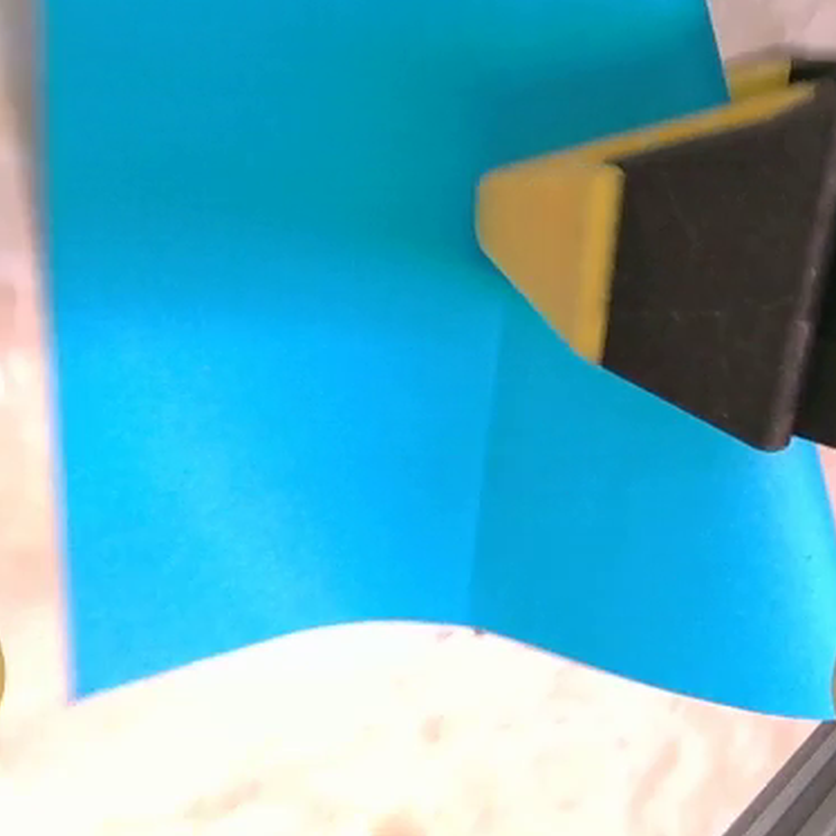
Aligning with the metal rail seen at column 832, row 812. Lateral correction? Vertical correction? 17.5 cm to the right / 27.5 cm down
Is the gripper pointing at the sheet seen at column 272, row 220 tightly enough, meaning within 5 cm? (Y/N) Y
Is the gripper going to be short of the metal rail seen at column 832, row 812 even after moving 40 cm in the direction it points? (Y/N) N
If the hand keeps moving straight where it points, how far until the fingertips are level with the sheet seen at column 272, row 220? Around 11.0 cm
